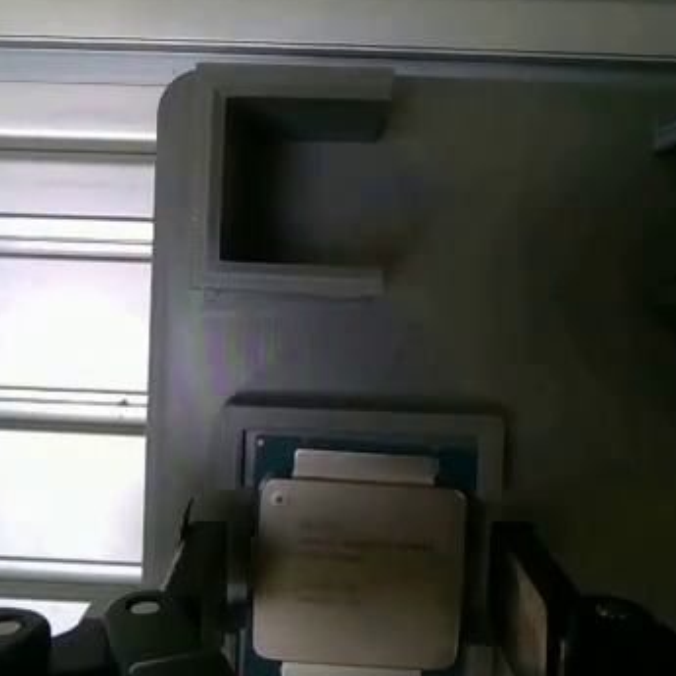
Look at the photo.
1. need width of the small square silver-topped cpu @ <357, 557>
4.1 centimeters
